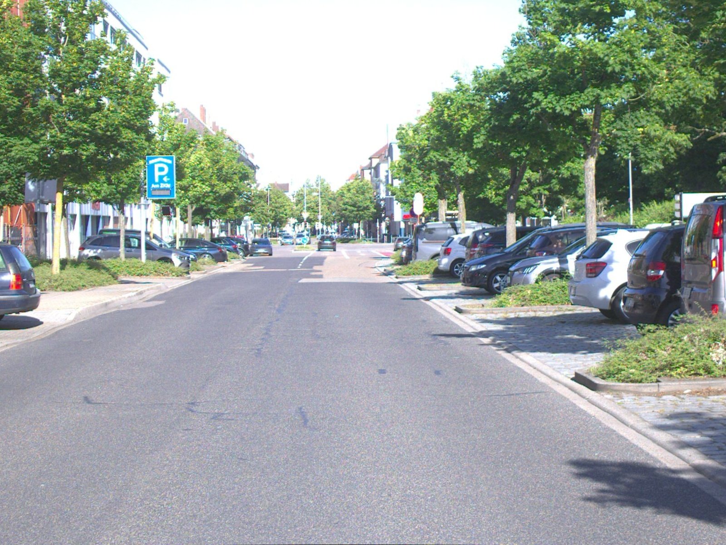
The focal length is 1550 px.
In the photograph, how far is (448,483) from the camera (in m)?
9.34

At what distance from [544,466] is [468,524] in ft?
6.75

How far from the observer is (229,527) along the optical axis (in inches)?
310

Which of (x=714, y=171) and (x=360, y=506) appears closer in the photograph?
(x=360, y=506)

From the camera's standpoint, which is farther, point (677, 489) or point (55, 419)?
point (55, 419)

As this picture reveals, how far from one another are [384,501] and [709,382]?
630cm

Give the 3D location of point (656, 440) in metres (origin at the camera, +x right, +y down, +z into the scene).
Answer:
(2.13, 1.21, 11.31)

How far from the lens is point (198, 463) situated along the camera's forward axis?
33.0 ft

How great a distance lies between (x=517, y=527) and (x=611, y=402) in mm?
5952

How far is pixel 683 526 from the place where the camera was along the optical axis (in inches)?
320

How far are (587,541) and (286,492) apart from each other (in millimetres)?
2074

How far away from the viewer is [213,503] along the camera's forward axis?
8606 mm

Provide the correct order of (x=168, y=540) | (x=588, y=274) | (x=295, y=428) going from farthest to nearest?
(x=588, y=274), (x=295, y=428), (x=168, y=540)

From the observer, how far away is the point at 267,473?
9.62m

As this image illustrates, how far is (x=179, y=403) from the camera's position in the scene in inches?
541

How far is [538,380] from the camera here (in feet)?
51.3

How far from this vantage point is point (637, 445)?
35.8ft

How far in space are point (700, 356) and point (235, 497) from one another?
6.86 m

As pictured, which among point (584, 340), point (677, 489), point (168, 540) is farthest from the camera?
point (584, 340)

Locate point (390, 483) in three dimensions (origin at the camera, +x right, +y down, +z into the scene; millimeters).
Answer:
(166, 1243, 9241)

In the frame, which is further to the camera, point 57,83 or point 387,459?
point 57,83

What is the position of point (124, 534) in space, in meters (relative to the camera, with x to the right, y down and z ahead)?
(-1.18, 1.29, 7.71)

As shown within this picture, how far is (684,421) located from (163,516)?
530 cm
